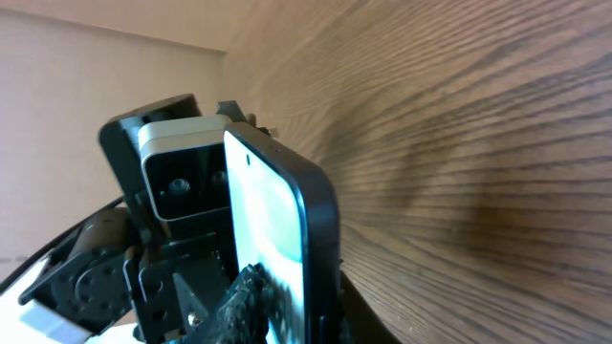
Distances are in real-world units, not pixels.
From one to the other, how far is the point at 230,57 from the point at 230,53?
1.3cm

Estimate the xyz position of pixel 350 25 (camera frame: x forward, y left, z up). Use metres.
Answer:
(0.303, -0.046, 0.142)

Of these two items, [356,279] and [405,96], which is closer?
[405,96]

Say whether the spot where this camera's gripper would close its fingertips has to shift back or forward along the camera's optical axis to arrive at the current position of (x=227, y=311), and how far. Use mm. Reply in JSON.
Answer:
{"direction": "back", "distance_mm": 30}

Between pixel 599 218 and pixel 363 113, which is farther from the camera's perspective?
pixel 363 113

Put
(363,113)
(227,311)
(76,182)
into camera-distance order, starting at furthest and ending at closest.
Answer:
(76,182) → (363,113) → (227,311)

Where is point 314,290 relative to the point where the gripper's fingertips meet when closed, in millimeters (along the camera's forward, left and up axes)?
(-29, -2, 9)

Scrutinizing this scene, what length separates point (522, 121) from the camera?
15.9 centimetres

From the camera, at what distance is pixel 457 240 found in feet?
0.63

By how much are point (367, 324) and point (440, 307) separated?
17.4 cm

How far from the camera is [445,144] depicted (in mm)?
202

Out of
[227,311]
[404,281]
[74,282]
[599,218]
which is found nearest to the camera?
[227,311]

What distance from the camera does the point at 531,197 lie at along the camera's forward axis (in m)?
0.15

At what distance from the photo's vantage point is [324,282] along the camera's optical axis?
66 millimetres

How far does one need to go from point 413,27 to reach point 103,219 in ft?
0.91

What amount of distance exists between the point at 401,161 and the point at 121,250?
0.21 metres

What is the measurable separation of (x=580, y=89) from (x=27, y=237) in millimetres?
1008

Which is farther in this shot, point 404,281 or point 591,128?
point 404,281

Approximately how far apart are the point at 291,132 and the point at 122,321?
0.951 ft

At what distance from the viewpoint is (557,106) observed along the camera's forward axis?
0.14 metres

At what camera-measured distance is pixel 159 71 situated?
0.81m

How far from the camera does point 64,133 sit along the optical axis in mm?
741

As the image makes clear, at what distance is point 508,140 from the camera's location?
16.6 cm

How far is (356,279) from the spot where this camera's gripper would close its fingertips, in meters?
0.21

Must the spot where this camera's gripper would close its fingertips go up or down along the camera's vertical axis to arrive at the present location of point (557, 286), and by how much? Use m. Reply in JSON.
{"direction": "down", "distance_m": 0.020}

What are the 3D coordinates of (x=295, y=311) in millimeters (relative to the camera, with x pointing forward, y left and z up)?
(71, 2, -33)

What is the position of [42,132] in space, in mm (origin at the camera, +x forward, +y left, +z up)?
(725, 616, 90)
